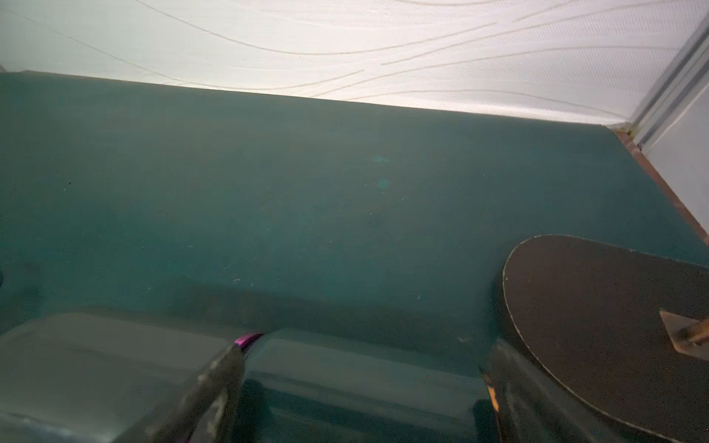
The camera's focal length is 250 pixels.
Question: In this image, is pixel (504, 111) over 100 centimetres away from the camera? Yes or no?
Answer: no

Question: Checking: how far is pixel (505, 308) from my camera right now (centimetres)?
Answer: 18.5 centimetres

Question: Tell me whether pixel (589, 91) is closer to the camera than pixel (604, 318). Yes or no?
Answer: no

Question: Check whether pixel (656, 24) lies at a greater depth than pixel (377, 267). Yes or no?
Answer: yes

